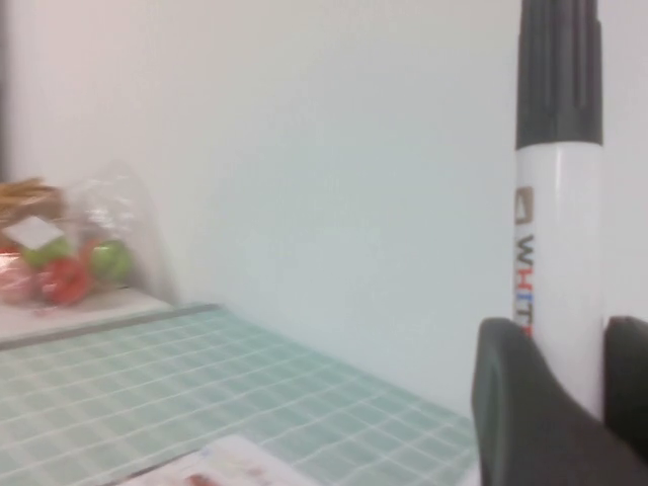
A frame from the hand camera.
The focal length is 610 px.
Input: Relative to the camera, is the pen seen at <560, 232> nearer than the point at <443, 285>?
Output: yep
